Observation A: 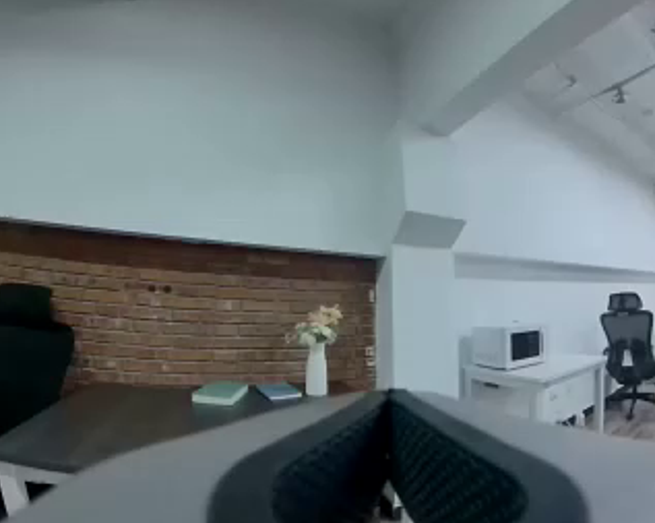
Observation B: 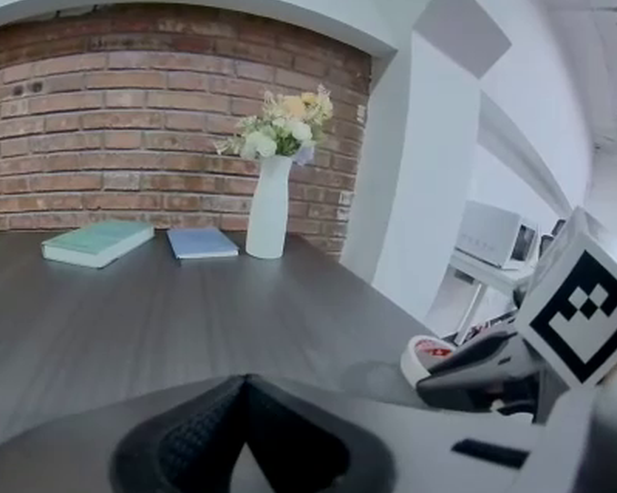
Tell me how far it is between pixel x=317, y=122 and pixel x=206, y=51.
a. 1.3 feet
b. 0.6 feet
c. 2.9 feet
a
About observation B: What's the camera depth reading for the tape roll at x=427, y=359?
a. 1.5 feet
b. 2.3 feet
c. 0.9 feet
c
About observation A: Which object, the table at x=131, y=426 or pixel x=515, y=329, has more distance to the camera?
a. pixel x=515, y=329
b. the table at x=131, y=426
a
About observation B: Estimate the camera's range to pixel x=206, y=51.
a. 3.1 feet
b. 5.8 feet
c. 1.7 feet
c
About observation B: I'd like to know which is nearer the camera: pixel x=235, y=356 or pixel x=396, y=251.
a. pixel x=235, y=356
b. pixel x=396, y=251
a
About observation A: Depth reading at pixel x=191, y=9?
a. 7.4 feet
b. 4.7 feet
b
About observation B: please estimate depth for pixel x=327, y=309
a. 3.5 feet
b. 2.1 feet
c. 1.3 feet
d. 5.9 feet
c
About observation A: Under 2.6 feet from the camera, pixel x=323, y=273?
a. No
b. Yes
a
